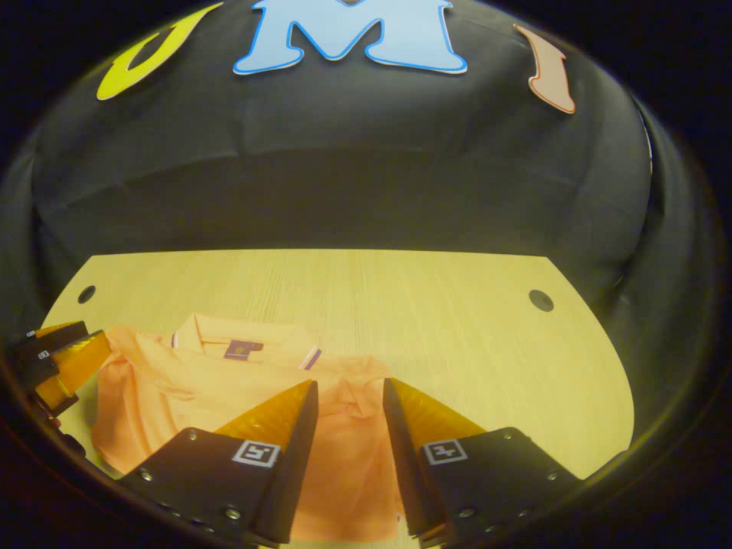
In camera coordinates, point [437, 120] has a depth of 28.5 cm.
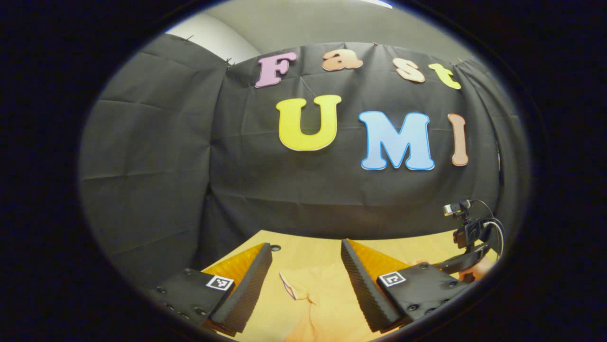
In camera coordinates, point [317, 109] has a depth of 72.6 cm.
